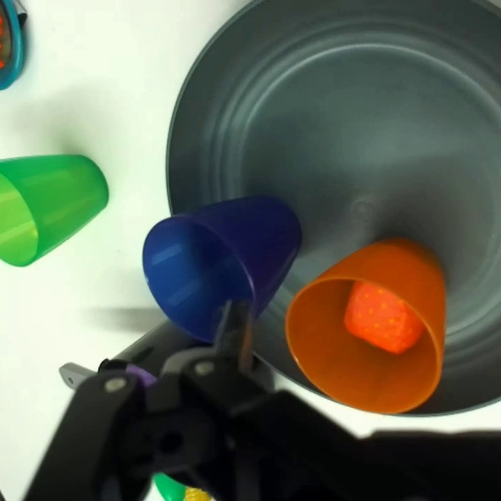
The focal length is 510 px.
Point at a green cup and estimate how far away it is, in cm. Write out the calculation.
Position in the image: (33, 195)
Opposite edges: (31, 157), (43, 255)
Size in the image = √((43 − 31)² + (255 − 157)²) = 99 px
Actual size ≈ 7.1 cm
Distance from the camera = focal length × actual size ÷ size in the image = 510 × 7.1 ÷ 99 = 36.6 cm
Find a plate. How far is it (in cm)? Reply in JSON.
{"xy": [392, 112], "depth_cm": 27.4}
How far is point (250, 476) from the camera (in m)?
0.098
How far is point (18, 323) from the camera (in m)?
0.582
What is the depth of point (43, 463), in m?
0.088
